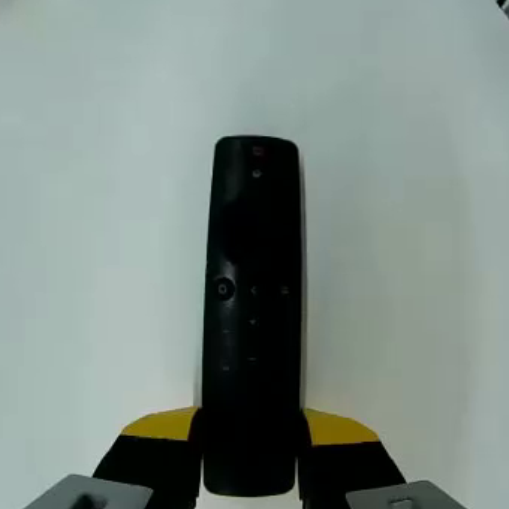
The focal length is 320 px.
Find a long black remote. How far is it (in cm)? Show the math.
Position in the image: (253, 262)
Edge pixels: (204, 314), (299, 317)
Span in the image = √((299 - 204)² + (317 - 314)²) = 95 px
Real span ≈ 3.4 cm
Depth = focal length × real span / span in the image = 320 × 3.4 / 95 = 11.5 cm
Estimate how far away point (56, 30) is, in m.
0.164
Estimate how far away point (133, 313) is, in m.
0.128
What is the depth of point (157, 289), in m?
0.130
